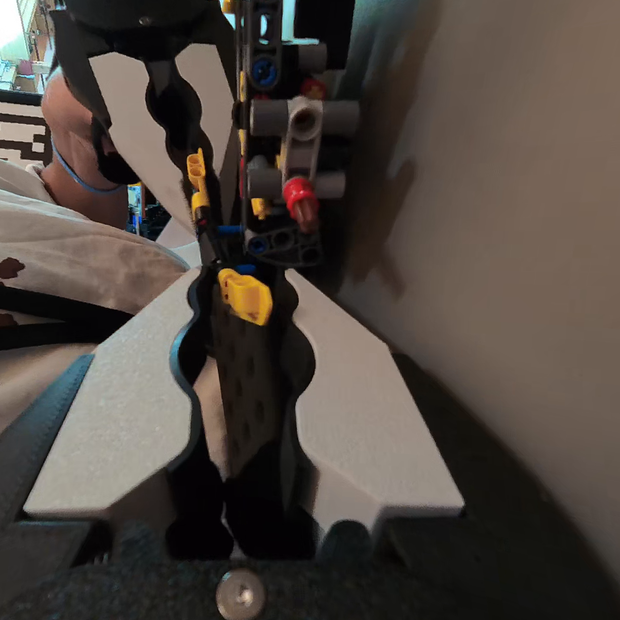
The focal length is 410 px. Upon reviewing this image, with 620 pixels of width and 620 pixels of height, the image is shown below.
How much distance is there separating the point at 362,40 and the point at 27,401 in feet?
0.721

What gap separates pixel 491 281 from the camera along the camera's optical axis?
0.090 meters

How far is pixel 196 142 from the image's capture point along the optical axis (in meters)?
0.193

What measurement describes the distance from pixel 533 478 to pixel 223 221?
0.487 ft

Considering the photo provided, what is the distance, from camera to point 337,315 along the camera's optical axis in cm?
11.0

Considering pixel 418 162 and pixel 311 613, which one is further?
pixel 418 162

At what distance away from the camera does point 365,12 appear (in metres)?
0.129

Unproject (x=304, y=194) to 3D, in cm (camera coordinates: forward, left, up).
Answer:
(10.9, 0.3, 3.1)

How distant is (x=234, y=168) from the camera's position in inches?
7.51

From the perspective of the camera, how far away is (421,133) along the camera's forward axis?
0.107 metres

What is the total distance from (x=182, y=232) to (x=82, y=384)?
1.180 feet

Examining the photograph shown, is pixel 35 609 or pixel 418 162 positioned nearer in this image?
pixel 35 609

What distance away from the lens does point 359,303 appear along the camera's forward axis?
0.446 ft

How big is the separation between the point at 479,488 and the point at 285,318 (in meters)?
0.071

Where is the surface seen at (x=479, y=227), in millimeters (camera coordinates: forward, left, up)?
(92, -34, 18)

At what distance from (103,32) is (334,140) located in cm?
15.7

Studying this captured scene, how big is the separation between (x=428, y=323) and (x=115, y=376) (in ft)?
0.247

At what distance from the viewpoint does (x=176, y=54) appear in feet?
0.686

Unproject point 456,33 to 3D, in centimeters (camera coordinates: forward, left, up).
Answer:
(9.7, -3.1, 6.2)

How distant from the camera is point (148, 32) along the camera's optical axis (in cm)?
19.6
